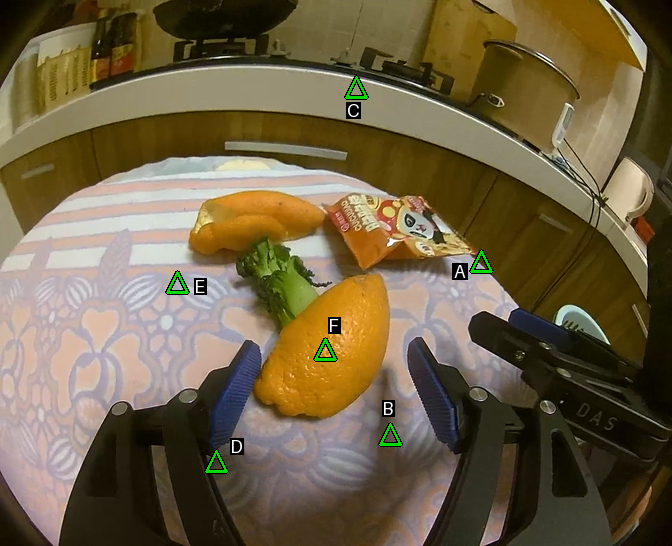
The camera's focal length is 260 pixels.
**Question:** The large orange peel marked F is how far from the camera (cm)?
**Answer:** ~10.2 cm.

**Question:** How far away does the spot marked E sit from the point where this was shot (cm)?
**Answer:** ~13.6 cm.

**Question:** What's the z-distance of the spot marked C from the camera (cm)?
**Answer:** ~20.8 cm.

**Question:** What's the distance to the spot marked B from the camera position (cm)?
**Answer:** ~11.1 cm.

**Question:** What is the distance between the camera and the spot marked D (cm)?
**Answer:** ~8.4 cm.

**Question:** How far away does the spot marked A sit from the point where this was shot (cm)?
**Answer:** ~44.1 cm.

